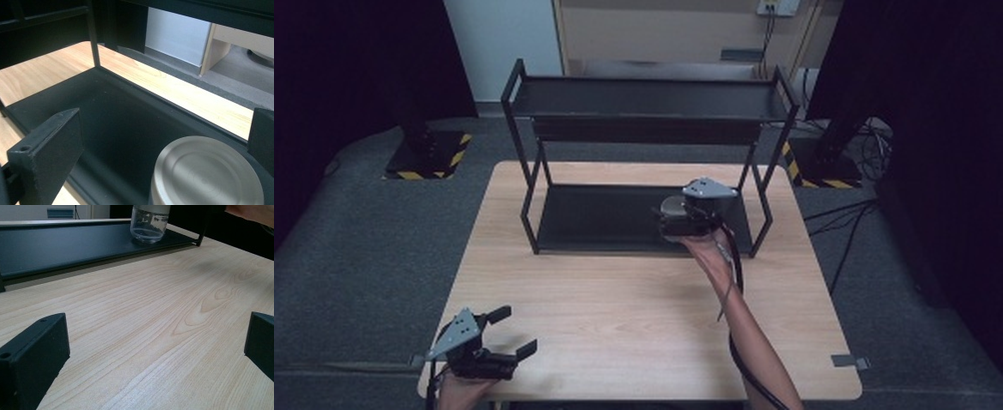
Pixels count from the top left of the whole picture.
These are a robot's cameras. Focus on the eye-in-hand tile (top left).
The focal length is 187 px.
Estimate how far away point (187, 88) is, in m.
0.398
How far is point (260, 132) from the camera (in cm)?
8.2
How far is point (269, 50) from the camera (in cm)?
118.1
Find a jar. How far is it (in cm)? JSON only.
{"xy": [207, 171], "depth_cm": 14.6}
